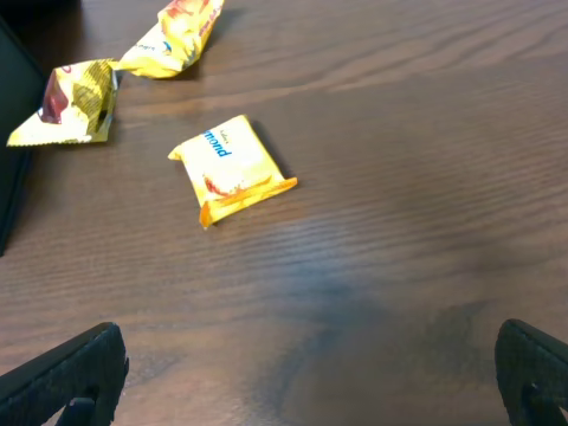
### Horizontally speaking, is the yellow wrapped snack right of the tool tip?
No.

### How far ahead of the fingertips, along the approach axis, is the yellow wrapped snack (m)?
That'd be 0.146 m.

